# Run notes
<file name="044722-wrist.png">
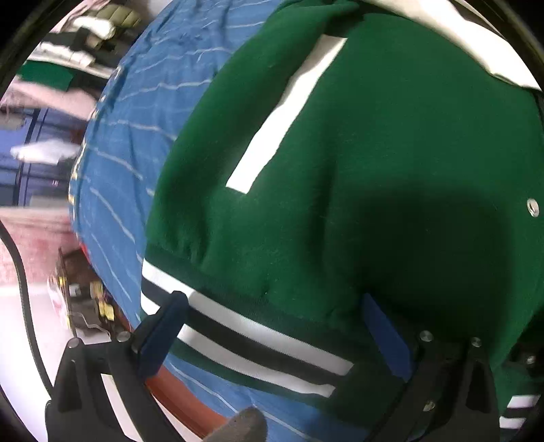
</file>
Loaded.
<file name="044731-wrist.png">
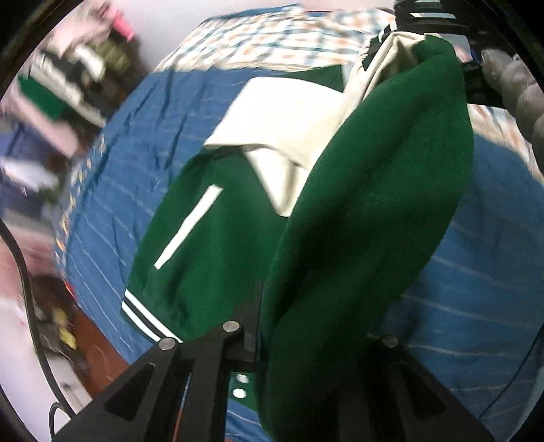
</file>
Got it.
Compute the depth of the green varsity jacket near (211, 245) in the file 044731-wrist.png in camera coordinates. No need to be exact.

about 29 centimetres

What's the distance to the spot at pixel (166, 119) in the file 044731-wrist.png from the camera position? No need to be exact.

about 44 centimetres

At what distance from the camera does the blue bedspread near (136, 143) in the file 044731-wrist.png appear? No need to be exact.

about 44 centimetres

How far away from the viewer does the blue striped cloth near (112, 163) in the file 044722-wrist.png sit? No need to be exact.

about 21 centimetres

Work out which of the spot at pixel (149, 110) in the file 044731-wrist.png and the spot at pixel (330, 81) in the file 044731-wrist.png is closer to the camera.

the spot at pixel (330, 81) in the file 044731-wrist.png

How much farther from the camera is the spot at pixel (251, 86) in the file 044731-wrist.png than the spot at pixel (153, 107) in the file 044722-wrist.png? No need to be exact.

20 centimetres

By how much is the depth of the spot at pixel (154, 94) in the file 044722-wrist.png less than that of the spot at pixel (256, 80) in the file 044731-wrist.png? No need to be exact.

20 centimetres

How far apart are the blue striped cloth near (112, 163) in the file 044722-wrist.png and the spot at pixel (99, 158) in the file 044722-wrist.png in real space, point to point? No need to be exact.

about 8 centimetres

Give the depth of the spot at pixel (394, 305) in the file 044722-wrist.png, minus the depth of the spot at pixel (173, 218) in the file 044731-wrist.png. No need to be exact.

-23 centimetres

